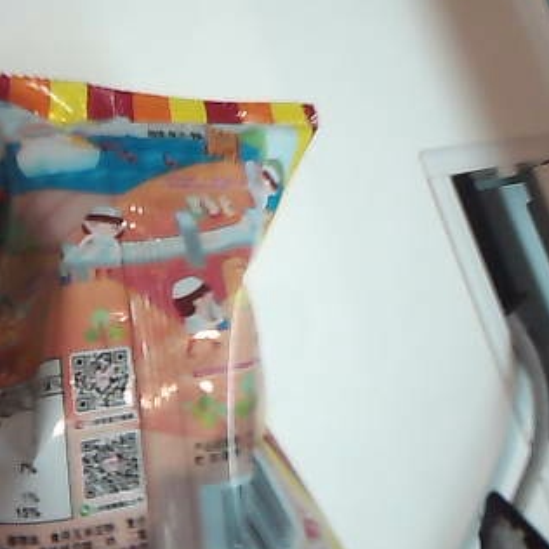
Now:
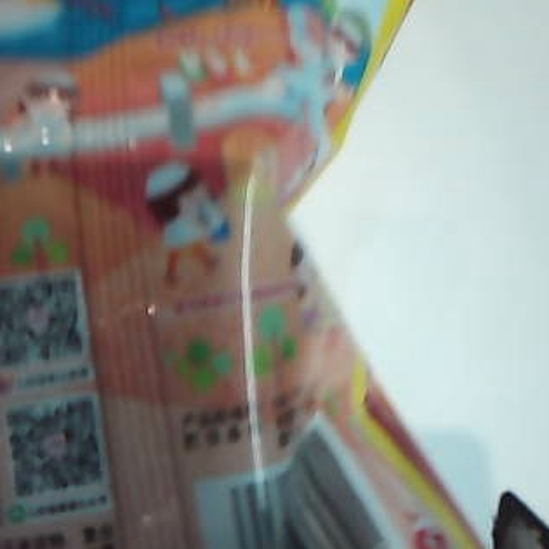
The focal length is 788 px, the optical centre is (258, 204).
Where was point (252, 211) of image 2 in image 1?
[238, 310]
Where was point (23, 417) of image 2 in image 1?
[91, 445]
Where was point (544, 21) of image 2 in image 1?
[366, 143]
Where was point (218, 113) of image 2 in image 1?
[216, 243]
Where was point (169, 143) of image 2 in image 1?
[187, 262]
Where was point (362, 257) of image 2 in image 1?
hidden
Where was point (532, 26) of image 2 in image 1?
[358, 146]
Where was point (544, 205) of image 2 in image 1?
[362, 284]
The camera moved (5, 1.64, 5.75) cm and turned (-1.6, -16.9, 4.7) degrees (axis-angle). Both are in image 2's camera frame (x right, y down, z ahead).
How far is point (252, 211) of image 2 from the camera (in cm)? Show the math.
Same point in image 1: (238, 310)
Lens distortion: small
With the camera's turn undone = (238, 310) rotated by (1.6, 16.9, -4.7) degrees = (483, 283)
Disparity in x = 483 - 252 = 231 px
Pixels from centre = 483 - 258 = 225 px
Depth = (focal length * move right - pixels from centre * move ahead) / disparity = (788 * 5 - 225 * 5.75) / 231 = (3940 - 1293.75) / 231 = 2646.25 / 231 = 11.5 cm
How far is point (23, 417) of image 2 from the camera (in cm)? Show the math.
Same point in image 1: (91, 445)
Lens distortion: small
With the camera's turn undone = (91, 445) rotated by (1.6, 16.9, -4.7) degrees = (345, 421)
Disparity in x = 345 - 23 = 322 px
Pixels from centre = 345 - 258 = 87 px
Depth = (focal length * move right - pixels from centre * move ahead) / disparity = (788 * 5 - 87 * 5.75) / 322 = (3940 - 500.25) / 322 = 3439.75 / 322 = 10.7 cm
